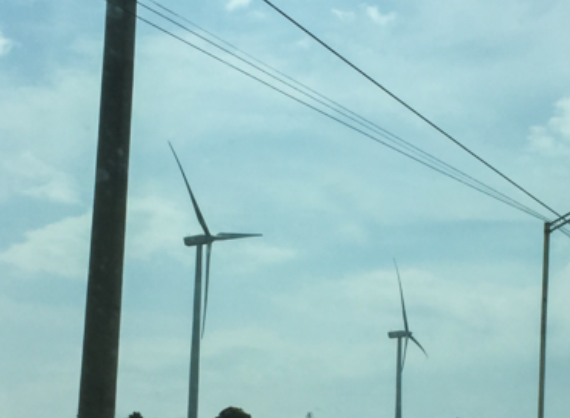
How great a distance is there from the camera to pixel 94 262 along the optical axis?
9.31m

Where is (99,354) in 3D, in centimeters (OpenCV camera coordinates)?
(-161, 126, 912)

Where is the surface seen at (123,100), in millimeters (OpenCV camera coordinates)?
(-1436, -961, 9525)

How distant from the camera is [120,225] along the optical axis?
9.37 meters

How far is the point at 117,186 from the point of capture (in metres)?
9.38

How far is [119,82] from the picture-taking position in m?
9.55

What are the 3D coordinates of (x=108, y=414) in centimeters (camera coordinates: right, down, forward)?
(-153, 178, 910)

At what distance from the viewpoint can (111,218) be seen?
9332 mm

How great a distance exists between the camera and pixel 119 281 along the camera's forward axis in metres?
9.32

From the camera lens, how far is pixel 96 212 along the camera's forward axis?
936cm

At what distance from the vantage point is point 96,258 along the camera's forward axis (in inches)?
367

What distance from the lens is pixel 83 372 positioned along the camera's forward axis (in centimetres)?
912
